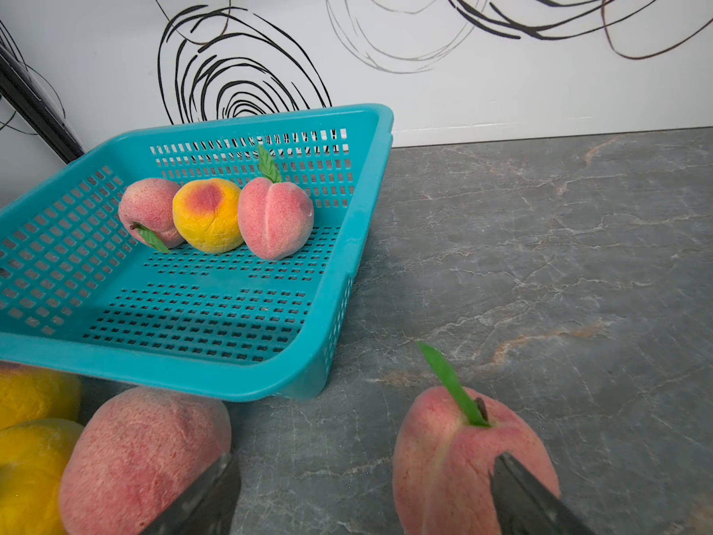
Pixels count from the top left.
(1) With the pink peach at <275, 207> as the goal, is the required motion of the basket at <67, 298> to the left or to the right in the image?
Solution: Right
(2) Considering only down and up in the image, which one brings the gripper closer to the pink peach?
Solution: Up
(3) Answer up or down. In the frame, which way is the basket at <67, 298> from the pink peach?
Solution: Down
